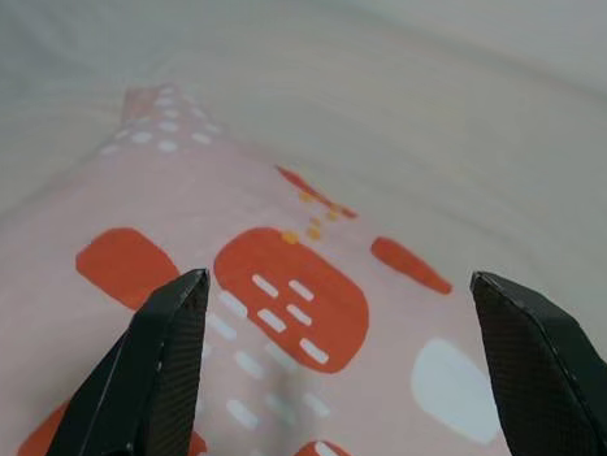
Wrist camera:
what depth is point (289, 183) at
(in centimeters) 33.4 cm.
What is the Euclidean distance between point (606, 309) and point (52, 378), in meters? 0.528 m.
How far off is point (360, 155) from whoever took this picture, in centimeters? 60.7 cm.
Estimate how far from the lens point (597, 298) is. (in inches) 21.8 in.
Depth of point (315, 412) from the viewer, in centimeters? 24.3 cm.
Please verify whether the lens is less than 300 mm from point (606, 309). Nope.
